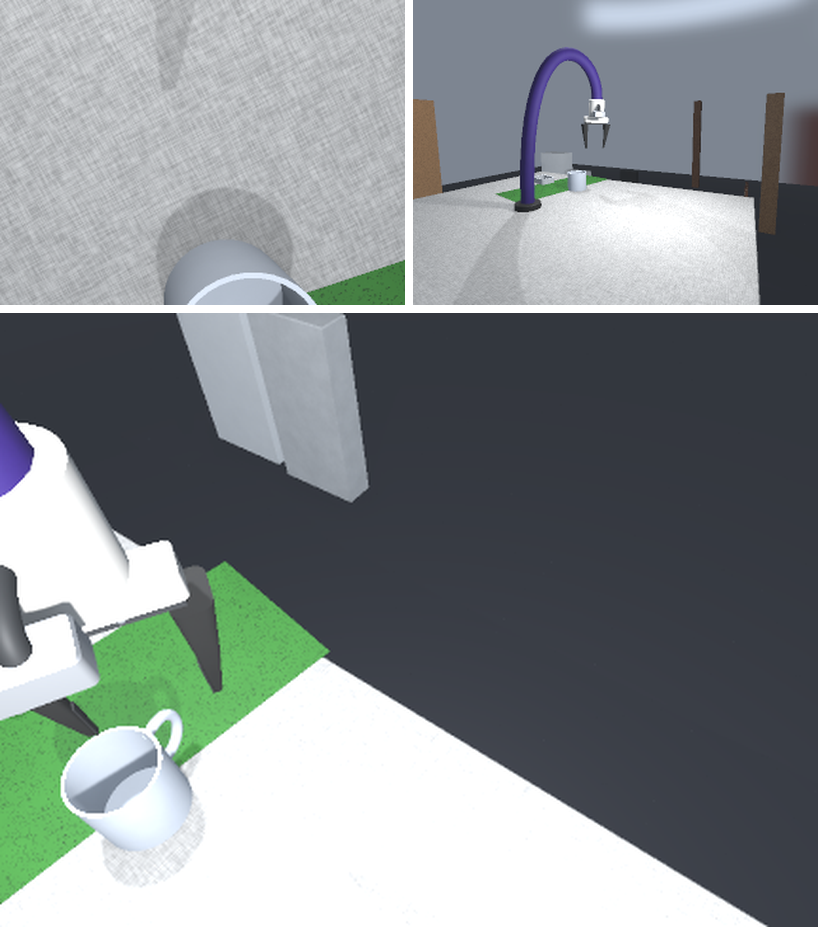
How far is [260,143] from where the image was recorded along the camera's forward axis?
32.8cm

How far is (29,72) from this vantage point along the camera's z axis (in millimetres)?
307

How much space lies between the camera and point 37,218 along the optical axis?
0.31 meters

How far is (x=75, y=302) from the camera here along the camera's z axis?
1.036 ft

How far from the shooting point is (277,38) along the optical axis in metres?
0.33

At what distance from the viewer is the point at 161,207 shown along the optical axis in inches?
12.63
